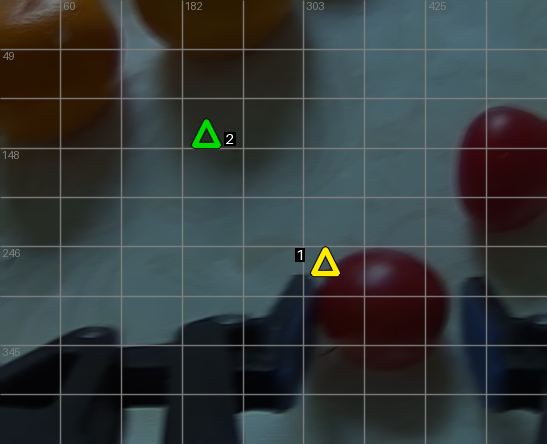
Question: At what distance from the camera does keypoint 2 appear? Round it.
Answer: About 8 inches

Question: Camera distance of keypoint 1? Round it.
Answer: About 7 inches

